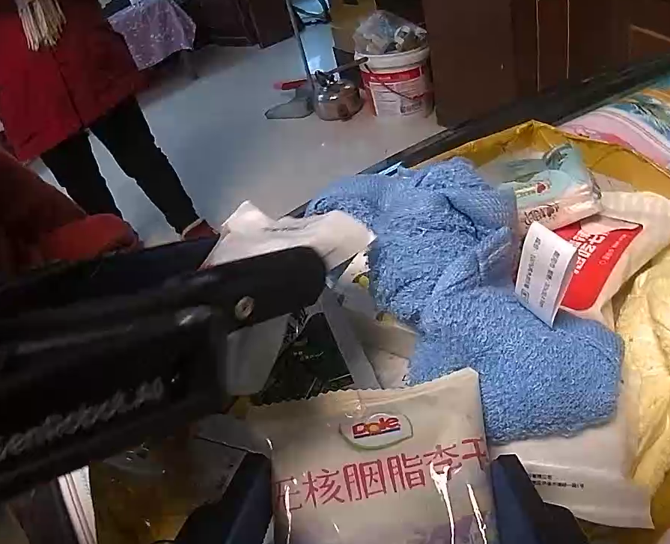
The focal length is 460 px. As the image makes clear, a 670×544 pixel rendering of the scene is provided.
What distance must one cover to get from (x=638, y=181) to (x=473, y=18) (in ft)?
4.683

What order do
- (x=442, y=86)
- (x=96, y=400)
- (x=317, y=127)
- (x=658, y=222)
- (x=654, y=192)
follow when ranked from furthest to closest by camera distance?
(x=317, y=127)
(x=442, y=86)
(x=654, y=192)
(x=658, y=222)
(x=96, y=400)

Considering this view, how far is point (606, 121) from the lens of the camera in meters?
0.299

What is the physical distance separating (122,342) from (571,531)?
0.297 feet

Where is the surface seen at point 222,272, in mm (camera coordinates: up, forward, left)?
(0, 114, 28)

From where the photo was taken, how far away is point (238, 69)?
307.1 centimetres

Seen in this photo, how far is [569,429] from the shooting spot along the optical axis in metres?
0.116

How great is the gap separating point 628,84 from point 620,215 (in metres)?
0.260

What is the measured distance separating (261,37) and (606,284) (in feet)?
12.248

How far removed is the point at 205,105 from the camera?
2.711 m

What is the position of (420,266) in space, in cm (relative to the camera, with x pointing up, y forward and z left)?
(0.2, 15.1, -2.8)

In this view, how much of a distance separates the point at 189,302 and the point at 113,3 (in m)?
4.762

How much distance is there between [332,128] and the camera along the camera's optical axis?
6.679 feet

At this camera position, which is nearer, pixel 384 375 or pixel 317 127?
pixel 384 375

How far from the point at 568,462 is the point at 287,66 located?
3103mm

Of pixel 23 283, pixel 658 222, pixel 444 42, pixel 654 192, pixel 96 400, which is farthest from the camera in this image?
pixel 444 42

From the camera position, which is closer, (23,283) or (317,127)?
(23,283)

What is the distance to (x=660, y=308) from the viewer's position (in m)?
0.138

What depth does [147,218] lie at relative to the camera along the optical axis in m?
1.936

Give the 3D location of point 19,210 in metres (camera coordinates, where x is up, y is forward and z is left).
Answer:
(0.095, 0.491, 0.406)

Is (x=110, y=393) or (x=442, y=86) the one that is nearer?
(x=110, y=393)

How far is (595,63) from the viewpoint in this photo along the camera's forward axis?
1191mm

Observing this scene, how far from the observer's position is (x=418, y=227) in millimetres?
157
